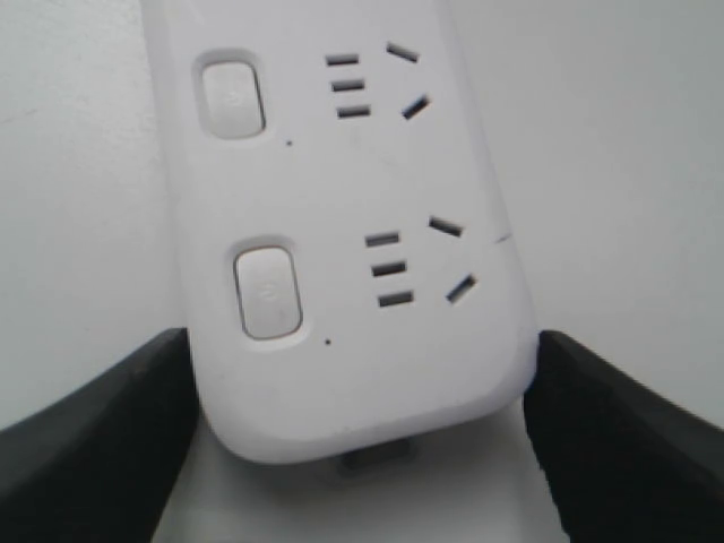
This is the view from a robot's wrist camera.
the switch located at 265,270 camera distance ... 9.7 centimetres.
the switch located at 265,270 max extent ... 1.6 centimetres.
